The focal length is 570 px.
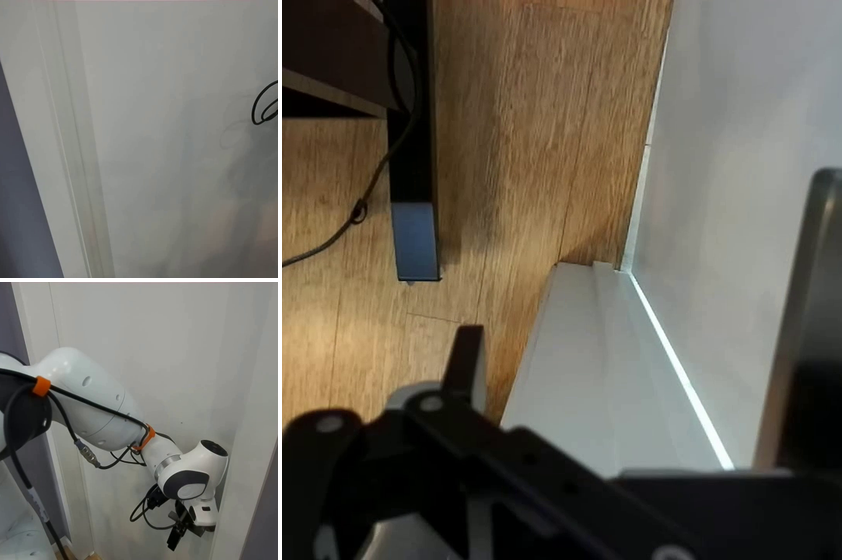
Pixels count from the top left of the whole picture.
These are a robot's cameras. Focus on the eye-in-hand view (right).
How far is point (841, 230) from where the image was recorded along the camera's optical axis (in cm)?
12.3

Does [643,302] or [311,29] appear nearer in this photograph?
[311,29]

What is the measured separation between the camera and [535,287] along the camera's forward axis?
3.769ft

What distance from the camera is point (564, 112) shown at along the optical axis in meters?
1.079

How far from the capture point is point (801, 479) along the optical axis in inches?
3.82

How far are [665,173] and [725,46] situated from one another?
10.28 inches

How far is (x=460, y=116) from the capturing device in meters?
1.087

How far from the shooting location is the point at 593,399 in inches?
16.92

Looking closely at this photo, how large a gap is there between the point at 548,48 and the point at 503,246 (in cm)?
38.0

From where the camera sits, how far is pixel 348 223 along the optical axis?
1.121m

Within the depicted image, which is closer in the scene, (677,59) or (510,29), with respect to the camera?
(677,59)

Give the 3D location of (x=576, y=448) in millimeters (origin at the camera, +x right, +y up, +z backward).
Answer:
(9, -104, -352)

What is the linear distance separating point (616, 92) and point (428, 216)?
1.369ft

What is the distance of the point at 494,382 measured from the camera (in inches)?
46.97

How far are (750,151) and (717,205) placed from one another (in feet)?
0.258

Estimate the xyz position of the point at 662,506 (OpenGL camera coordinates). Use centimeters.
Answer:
(1.5, -3.5, -8.9)

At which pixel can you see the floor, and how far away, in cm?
(536, 155), 109.6 cm

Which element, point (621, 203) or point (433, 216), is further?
point (621, 203)
